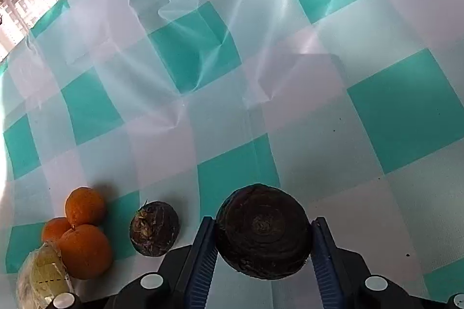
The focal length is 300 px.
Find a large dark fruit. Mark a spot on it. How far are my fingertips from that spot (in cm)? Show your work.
Where the fingertips would meet: pixel (265, 235), depth ≈ 12.9 cm
Large dark fruit: pixel (262, 228), depth ≈ 11.3 cm
Forward = object depth − fingertip depth = 11.3 − 12.9 = -1.6 cm
Right of the fingertips ≈ -0.1 cm
Down from the fingertips ≈ -0.7 cm
Distance = √(forward² + right² + down²) = √((-1.6)² + (-0.1)² + (-0.7)²) = 1.7 cm
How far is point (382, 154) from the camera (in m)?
0.15
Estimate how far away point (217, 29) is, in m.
0.20
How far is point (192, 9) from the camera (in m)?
0.19
